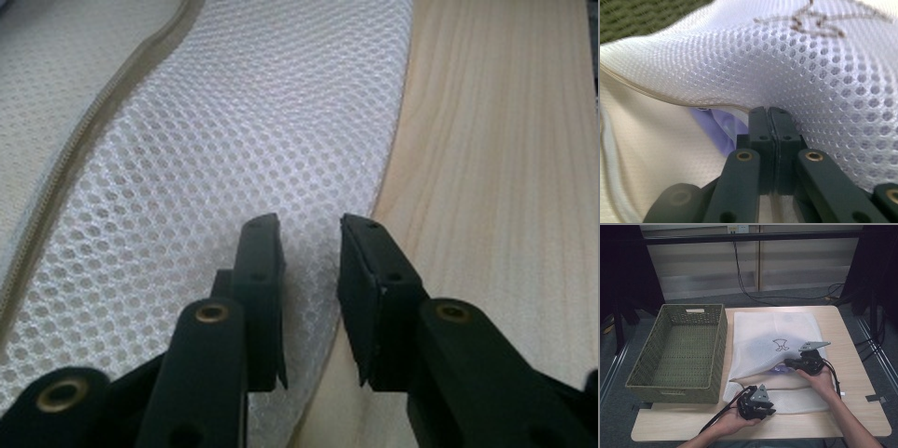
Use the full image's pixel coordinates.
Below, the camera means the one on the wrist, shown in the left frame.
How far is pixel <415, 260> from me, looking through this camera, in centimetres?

12.3 cm

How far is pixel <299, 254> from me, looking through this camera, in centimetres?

10.8 cm

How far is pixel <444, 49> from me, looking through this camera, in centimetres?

16.6 cm

